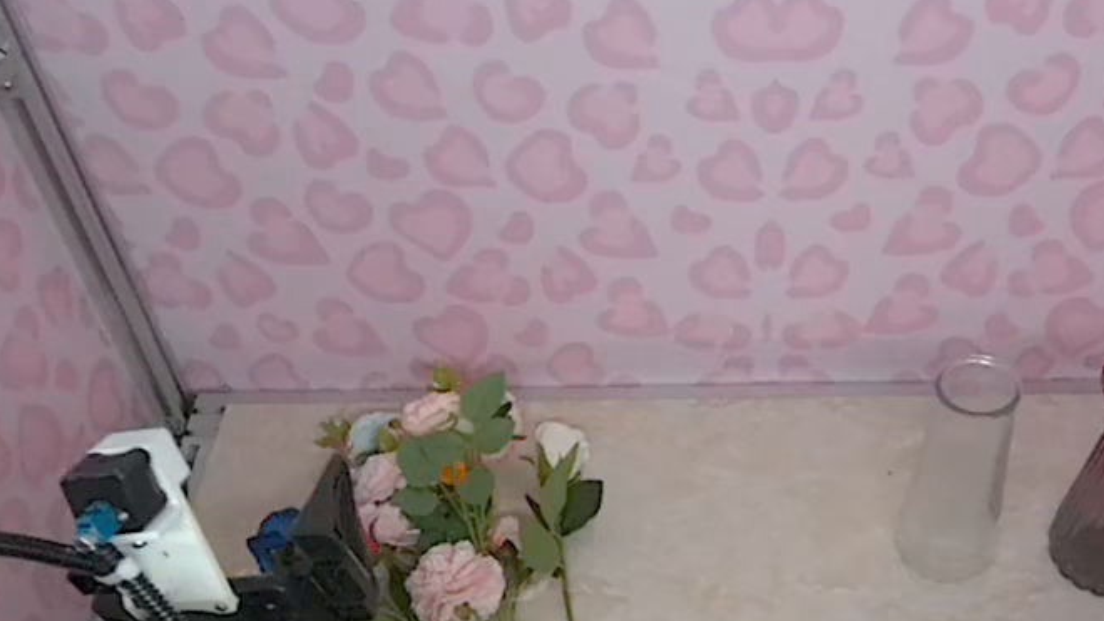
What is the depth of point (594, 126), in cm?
104.5
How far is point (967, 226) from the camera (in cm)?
113.7
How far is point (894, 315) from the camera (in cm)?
121.2
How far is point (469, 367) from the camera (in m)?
1.25
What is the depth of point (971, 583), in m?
1.08
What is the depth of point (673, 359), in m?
1.24
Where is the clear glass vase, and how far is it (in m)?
(944, 536), 1.120 m
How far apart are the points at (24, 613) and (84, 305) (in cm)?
28.6
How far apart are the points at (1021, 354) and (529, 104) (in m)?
0.54
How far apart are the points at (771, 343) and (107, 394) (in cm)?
62.9
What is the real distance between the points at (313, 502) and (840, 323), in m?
0.69
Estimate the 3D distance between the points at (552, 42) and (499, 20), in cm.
4.4
